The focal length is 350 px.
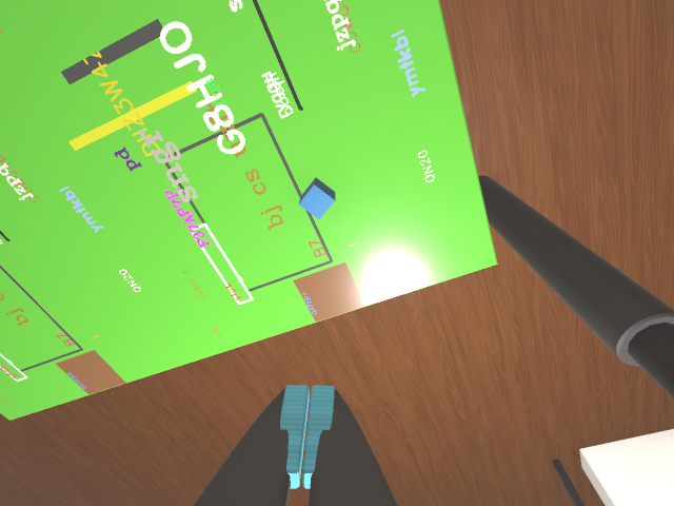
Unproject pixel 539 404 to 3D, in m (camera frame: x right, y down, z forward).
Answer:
(0.840, 0.626, 1.435)

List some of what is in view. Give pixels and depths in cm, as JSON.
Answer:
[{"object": "cube", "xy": [317, 198], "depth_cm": 35.4}]

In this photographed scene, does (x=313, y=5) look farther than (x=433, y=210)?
No

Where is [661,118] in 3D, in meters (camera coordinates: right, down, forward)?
(0.859, -0.355, 0.915)

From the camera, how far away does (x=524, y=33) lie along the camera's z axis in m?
0.83

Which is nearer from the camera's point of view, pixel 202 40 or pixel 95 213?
pixel 202 40

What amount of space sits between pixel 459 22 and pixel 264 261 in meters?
0.78

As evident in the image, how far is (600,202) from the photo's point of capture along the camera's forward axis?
40.38 inches

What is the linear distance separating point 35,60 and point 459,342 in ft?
4.30

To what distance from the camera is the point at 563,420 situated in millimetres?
1479

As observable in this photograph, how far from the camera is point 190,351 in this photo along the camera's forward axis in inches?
19.29

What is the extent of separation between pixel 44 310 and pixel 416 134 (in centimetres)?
51.8

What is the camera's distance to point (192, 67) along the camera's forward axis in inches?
12.76

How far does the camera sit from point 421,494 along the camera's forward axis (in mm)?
1756

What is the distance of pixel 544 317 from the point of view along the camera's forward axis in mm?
1226

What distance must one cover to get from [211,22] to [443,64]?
21.3 centimetres

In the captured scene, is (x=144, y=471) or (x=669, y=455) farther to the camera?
(x=144, y=471)

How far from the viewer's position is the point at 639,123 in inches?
36.30
